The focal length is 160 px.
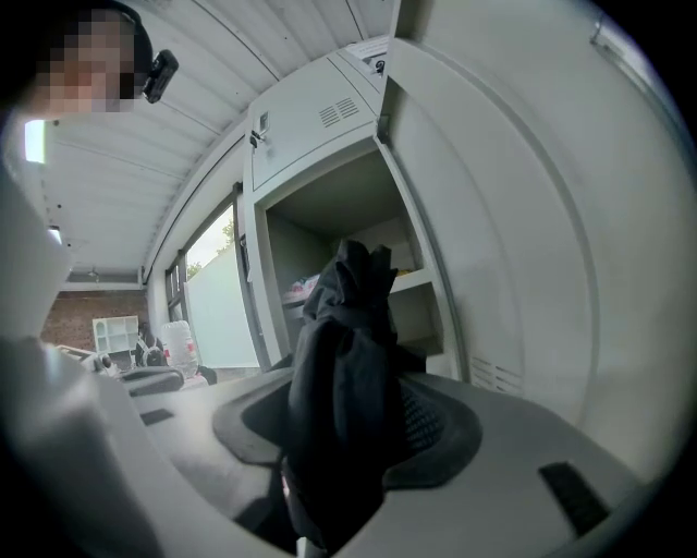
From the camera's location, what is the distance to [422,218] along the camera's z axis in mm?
170

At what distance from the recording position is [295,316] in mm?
295

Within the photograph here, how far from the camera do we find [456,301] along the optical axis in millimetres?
152

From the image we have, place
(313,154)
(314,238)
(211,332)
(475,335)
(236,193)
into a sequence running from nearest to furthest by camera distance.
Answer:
(475,335) < (313,154) < (314,238) < (236,193) < (211,332)

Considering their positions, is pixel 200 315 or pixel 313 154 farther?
pixel 200 315

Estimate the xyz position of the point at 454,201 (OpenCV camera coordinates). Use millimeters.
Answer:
(87, -66, 112)

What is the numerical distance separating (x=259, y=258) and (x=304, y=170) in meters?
0.164

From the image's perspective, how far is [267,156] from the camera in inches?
10.38

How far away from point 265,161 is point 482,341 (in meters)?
0.435

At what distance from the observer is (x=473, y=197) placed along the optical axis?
9.1 cm

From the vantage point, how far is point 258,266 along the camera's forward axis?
0.848 feet

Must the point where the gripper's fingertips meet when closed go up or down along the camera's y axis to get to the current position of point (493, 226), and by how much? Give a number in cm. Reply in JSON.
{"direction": "up", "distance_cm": 8.8}

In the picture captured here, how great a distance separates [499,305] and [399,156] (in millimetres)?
199

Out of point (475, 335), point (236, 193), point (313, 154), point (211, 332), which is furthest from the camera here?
point (211, 332)

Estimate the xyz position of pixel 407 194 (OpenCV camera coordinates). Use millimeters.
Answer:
(70, -103, 174)

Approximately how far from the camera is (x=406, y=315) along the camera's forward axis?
560 millimetres

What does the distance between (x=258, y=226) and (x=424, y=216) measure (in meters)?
0.270

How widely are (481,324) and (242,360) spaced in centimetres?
179.2

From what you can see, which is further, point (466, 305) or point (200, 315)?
point (200, 315)

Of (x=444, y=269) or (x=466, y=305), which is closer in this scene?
(x=466, y=305)

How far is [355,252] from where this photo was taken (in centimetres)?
11.4

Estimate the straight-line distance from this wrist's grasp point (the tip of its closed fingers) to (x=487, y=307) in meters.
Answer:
0.122

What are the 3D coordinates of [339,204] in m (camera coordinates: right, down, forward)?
(-0.022, -0.191, 0.383)

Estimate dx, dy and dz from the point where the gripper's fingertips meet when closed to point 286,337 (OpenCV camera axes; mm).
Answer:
(-96, 41, 154)

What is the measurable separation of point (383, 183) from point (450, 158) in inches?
10.44

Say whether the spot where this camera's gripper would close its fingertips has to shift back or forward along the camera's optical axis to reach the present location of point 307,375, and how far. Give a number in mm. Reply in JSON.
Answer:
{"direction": "back", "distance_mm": 25}

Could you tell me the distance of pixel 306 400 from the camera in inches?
2.98
